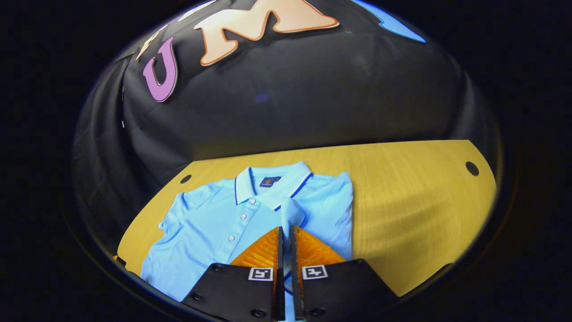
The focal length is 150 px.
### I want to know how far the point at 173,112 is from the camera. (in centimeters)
About 34.0 centimeters from the camera.

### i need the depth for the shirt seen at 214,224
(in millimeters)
Estimated at 216 millimeters.

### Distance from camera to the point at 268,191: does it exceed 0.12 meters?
Yes

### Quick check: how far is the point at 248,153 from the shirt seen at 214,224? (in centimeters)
27.0 centimeters

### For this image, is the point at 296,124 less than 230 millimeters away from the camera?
No

